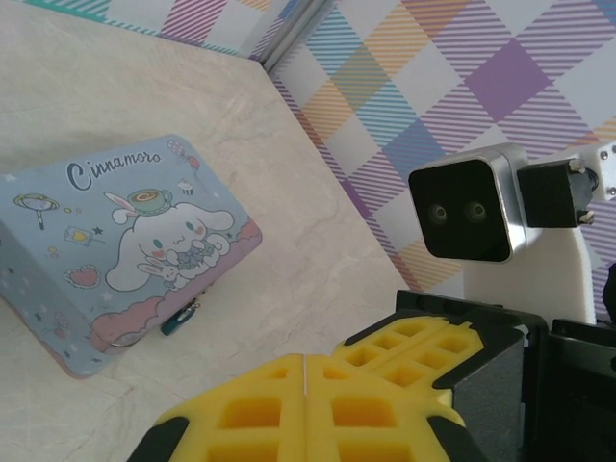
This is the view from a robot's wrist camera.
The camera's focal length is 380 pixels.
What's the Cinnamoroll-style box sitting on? It's sitting on a pale, marble-look surface.
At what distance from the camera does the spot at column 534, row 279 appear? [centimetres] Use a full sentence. The range from the camera to the spot at column 534, row 279 is 15.0 cm.
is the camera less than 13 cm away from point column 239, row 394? Yes.
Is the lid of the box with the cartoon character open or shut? The lid is shut.
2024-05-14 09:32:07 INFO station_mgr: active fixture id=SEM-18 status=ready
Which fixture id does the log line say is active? The active fixture id is SEM-18.
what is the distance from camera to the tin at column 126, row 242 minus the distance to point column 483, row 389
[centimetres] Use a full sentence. The camera's distance to the tin at column 126, row 242 is greater than its distance to point column 483, row 389 by 14.9 cm.
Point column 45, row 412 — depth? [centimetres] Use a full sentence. The z-distance from the camera to point column 45, row 412 is 23.9 cm.
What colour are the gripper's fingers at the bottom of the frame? The gripper fingers are yellow.
